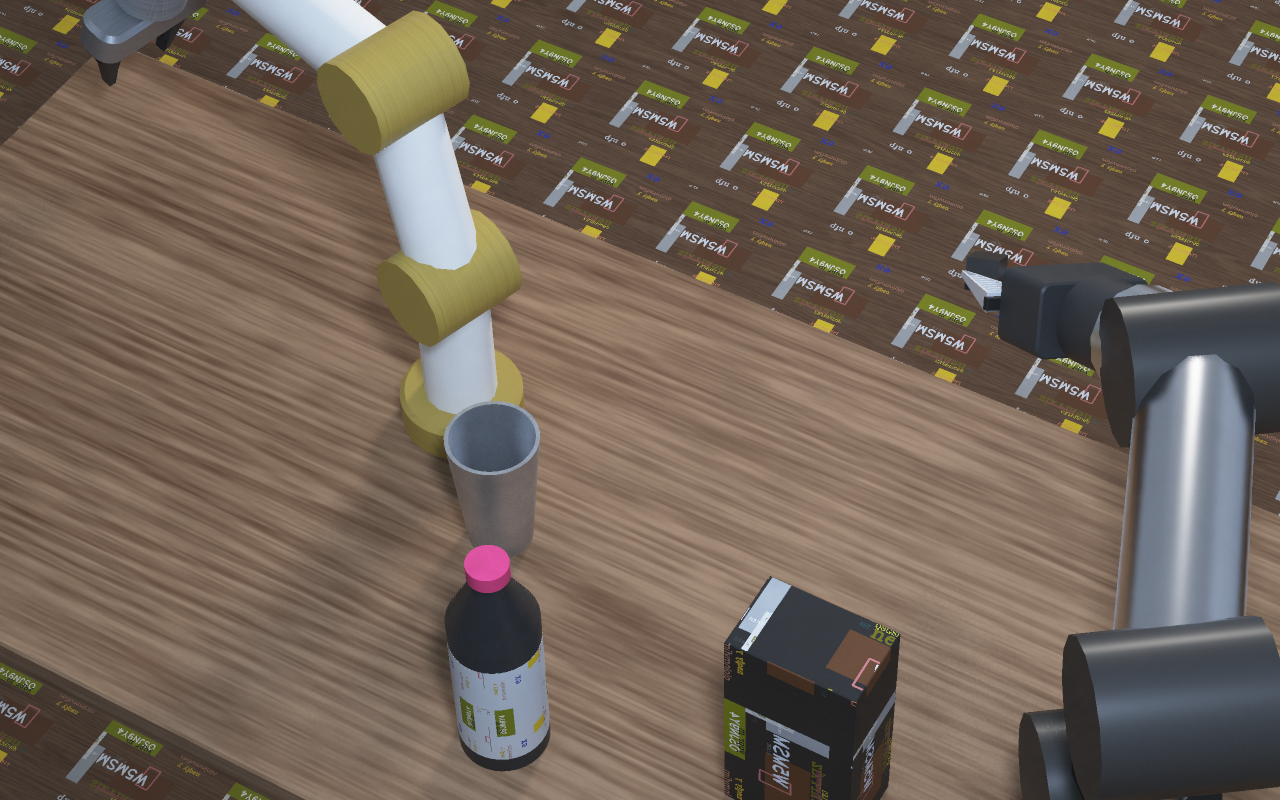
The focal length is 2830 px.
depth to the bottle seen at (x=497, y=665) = 1.89 m
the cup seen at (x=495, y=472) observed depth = 2.02 m
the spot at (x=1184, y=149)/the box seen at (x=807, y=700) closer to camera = the box seen at (x=807, y=700)
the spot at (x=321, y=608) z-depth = 2.09 m
